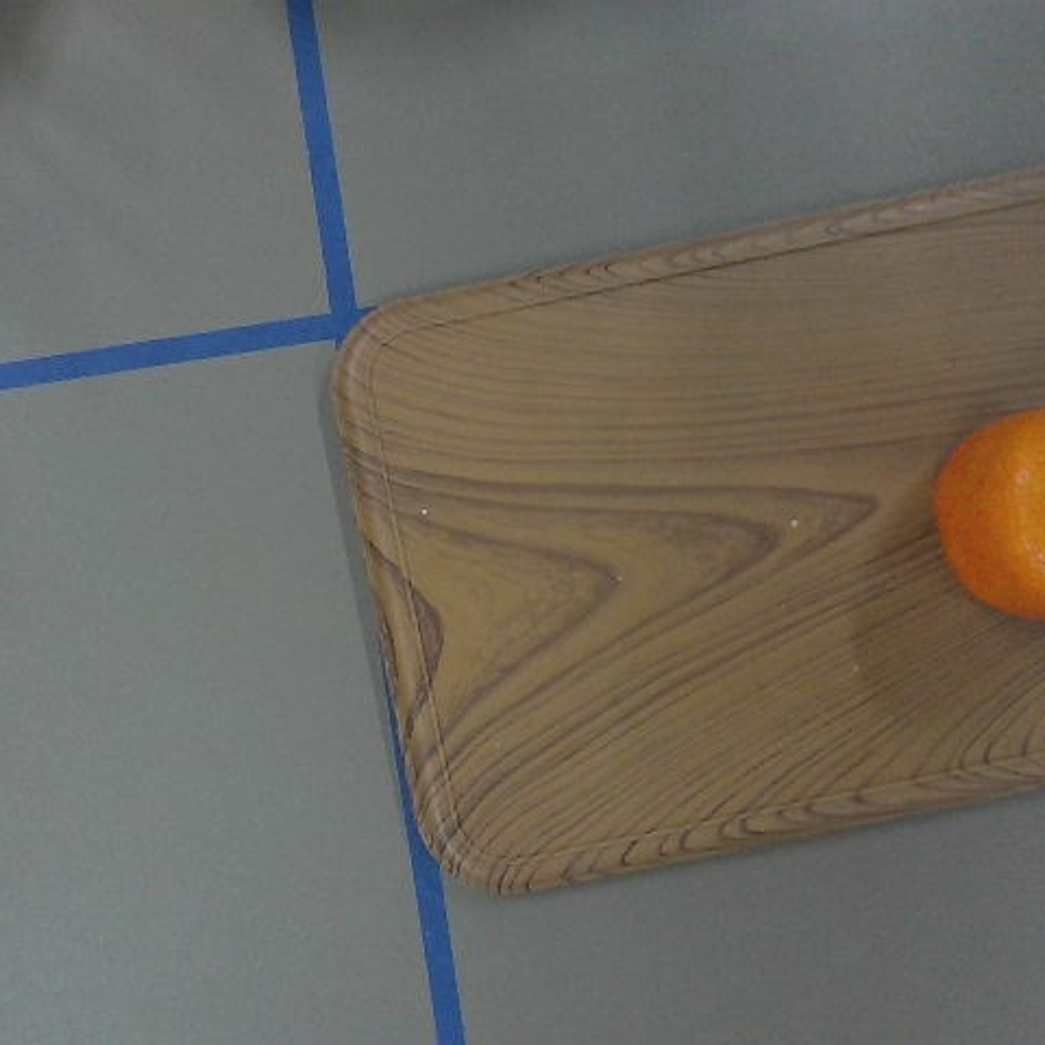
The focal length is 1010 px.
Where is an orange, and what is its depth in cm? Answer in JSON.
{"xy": [1006, 484], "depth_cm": 31.6}
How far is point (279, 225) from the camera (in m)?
0.384
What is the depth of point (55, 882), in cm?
37.5
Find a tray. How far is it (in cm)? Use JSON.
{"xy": [682, 632], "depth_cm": 36.0}
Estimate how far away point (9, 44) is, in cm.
39.1
